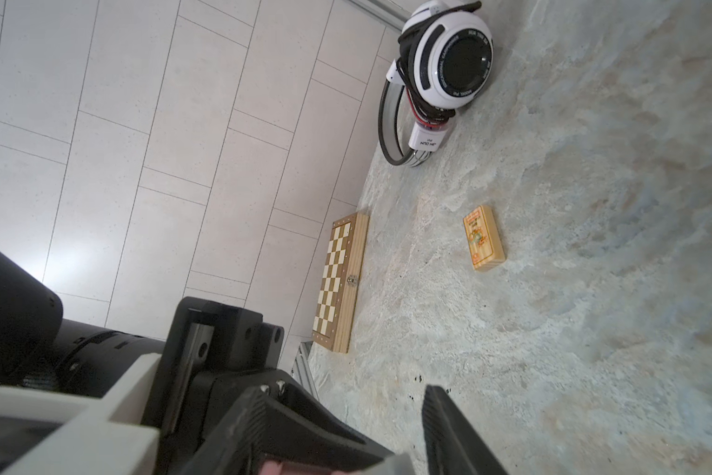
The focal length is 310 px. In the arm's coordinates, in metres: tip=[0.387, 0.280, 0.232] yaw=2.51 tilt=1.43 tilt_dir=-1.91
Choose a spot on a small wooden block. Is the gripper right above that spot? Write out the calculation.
Small wooden block: pixel (485, 247)
Spot straight below the gripper: (697, 465)
Offset right in the picture ≈ -0.053 m
Offset up in the picture ≈ 0.172 m
Picture right, in the arm's axes = (cos(yaw), sin(yaw)) = (cos(2.51), sin(2.51)) = (-0.807, 0.590)
Picture up, in the arm's axes = (-sin(yaw), cos(yaw)) = (-0.590, -0.807)
Move = offset right × picture right + offset up × picture up = -0.053 × (-0.807, 0.590) + 0.172 × (-0.590, -0.807) = (-0.059, -0.170) m
Target = tip + move = (0.387, 0.280) + (-0.059, -0.170) = (0.328, 0.110) m
Length of the move = √((-0.059)² + (-0.170)²) = 0.180 m
Lined up (within 0.02 m)? 0.180 ≥ 0.02, so no
